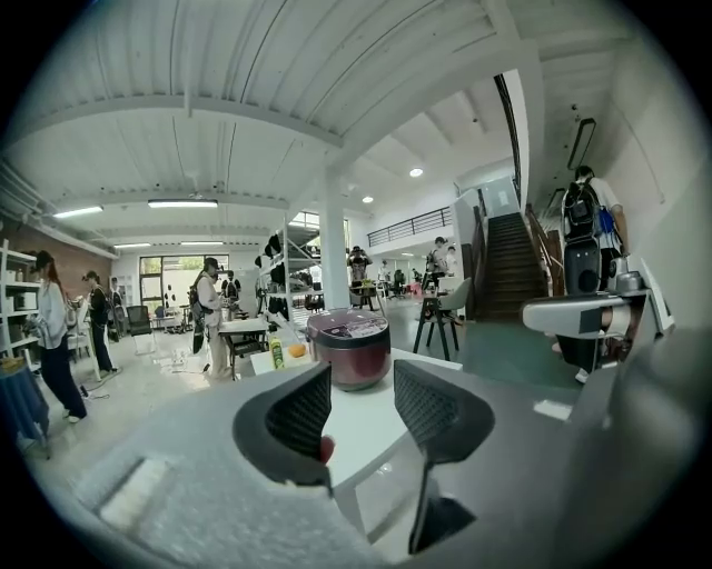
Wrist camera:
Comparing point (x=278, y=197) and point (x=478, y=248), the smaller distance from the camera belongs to point (x=278, y=197).
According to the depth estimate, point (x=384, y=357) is 0.46 m from the camera.
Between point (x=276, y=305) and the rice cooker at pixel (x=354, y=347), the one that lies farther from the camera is point (x=276, y=305).
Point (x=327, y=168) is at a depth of 1.94 m.
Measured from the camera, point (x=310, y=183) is 2.41 m away.
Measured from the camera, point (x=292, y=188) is 2.70 m away.
